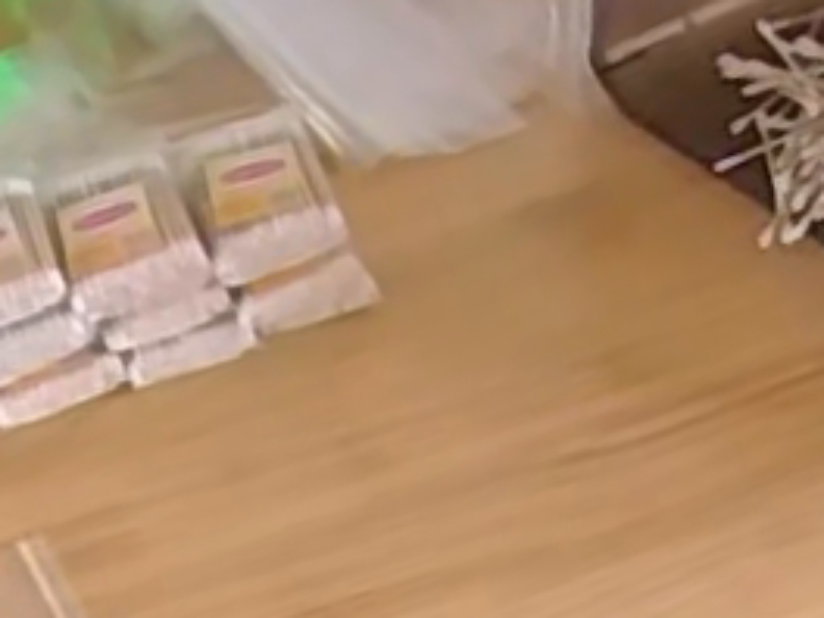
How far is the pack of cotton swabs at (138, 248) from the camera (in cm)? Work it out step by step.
Endpoints: (100, 161), (151, 307)
True size ≈ 6.7 cm
Apparent size = √((151 − 100)² + (307 − 161)²) = 155 px
Focal length ≈ 1760 px
Distance = focal length × true size ÷ apparent size = 1760 × 6.7 ÷ 155 = 76.1 cm
